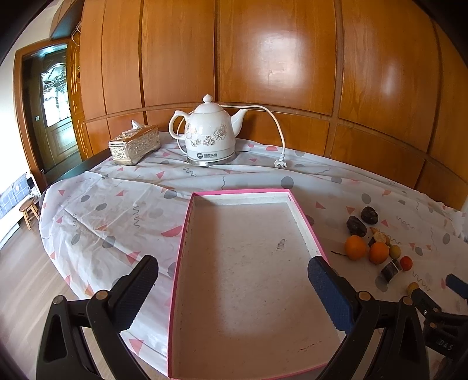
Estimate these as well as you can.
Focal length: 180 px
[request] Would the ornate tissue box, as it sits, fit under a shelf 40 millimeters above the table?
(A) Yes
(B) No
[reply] B
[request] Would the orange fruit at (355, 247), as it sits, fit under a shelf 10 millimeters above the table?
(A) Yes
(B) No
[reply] B
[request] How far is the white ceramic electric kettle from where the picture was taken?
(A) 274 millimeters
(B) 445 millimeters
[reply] B
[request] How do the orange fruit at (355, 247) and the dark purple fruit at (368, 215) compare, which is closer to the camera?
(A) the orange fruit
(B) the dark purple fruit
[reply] A
